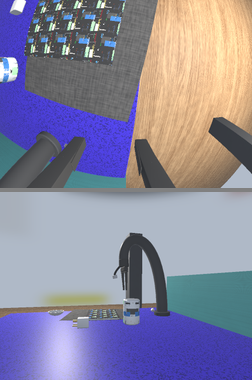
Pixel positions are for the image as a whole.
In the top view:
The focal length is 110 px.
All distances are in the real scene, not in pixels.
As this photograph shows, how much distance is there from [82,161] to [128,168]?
1.061 meters

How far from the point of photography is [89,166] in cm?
27.1

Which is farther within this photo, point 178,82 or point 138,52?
point 178,82

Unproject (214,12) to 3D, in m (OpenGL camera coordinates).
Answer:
(1.002, 0.884, -0.631)

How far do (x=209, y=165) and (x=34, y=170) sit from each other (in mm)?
2229

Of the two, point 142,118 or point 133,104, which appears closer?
point 133,104

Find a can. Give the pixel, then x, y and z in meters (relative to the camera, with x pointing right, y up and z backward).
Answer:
(7, 71), at (-0.312, 0.054, -0.150)

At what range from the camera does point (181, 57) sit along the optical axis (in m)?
0.768

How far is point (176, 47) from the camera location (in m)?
0.749

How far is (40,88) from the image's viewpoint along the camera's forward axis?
0.684ft

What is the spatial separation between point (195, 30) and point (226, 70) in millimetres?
580

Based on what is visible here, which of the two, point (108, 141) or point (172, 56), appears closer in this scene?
point (108, 141)

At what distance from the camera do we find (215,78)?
2.667 feet

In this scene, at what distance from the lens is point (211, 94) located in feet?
2.795

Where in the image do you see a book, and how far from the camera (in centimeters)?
[77, 26], 17.0 centimeters

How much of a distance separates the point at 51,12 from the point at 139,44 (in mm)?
227

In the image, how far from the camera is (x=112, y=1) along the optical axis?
0.517 ft

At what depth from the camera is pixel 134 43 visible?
190 mm

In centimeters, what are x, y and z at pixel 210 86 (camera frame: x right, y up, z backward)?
(84.1, 5.7, -83.4)
